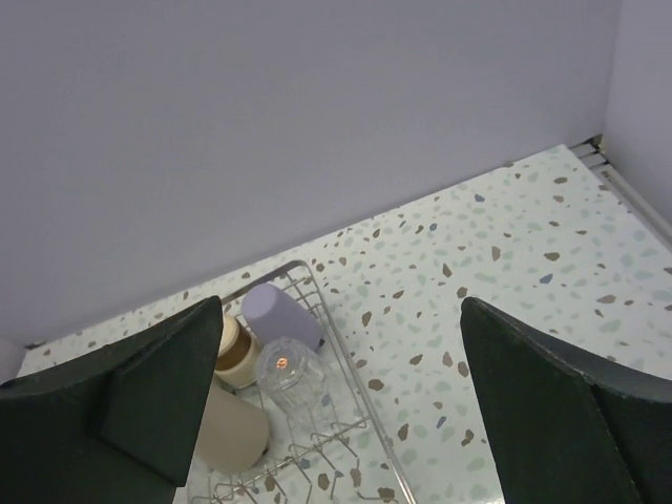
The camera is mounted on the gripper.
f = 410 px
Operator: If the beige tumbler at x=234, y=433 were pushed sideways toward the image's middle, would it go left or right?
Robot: right
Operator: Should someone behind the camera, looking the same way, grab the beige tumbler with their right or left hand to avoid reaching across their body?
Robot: left
